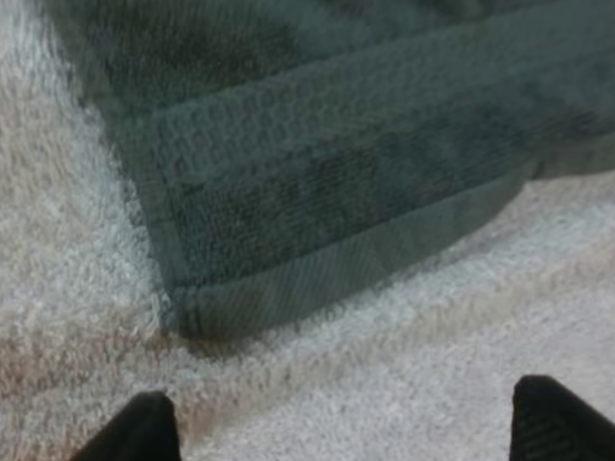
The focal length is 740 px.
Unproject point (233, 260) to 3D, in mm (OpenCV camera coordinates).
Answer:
(-21, 9, 213)

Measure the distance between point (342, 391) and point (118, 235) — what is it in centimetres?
8.1

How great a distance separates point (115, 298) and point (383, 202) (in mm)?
88

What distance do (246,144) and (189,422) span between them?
8.1 cm

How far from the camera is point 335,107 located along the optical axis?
0.233 metres

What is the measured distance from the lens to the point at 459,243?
24.6 cm

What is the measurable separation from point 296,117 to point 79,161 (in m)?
0.065

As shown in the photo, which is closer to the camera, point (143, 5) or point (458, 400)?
point (143, 5)

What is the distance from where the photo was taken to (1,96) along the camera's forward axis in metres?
0.196

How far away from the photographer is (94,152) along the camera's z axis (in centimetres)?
20.3

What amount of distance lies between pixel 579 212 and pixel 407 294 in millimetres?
78

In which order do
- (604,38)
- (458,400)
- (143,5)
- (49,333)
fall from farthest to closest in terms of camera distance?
(604,38) > (458,400) > (143,5) > (49,333)

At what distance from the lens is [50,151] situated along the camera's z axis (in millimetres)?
198

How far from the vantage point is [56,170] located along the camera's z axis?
19.8cm

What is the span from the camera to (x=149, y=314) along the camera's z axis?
20.3cm

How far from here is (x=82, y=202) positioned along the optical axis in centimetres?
20.0

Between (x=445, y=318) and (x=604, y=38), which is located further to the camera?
(x=604, y=38)

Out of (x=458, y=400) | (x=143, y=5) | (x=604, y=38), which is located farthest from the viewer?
(x=604, y=38)

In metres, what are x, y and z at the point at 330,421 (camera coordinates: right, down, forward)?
(0.007, 0.057, 0.221)

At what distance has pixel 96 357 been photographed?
0.196 metres

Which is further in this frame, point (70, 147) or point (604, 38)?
point (604, 38)

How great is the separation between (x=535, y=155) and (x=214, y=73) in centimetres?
11.7

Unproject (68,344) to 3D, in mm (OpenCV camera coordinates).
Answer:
(-62, 30, 193)
